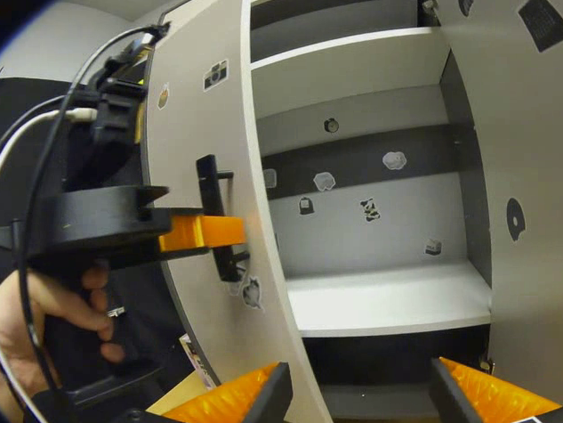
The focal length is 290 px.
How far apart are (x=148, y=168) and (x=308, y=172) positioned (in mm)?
359

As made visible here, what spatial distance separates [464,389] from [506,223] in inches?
7.45

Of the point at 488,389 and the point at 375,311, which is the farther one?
the point at 375,311

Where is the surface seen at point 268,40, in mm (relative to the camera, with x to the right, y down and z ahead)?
(-60, -433, 533)

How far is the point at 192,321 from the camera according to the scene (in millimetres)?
348

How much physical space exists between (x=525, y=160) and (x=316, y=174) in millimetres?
470

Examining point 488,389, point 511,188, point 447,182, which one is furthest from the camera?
point 447,182

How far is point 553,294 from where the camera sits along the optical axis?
0.110 m

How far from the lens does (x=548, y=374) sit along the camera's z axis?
9.6 cm

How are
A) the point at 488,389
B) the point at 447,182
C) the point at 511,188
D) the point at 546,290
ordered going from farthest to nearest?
the point at 447,182 → the point at 511,188 → the point at 546,290 → the point at 488,389

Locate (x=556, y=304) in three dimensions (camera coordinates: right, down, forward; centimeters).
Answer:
(16.7, 6.3, 10.5)

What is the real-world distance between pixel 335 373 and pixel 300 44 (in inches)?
32.80

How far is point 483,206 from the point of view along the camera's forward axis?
334mm

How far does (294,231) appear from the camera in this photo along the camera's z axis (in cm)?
63.5

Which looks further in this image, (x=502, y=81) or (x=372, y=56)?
(x=372, y=56)

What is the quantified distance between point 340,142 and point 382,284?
33.7cm

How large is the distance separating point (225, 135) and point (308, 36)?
493mm

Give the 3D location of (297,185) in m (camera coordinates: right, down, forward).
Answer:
(0.034, -0.064, 0.622)

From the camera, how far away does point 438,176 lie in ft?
1.630

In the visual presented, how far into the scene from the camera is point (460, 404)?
0.070 meters

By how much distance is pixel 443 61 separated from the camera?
1.236 ft

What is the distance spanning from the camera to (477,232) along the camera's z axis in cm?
38.7

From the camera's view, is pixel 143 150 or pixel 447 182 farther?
pixel 447 182
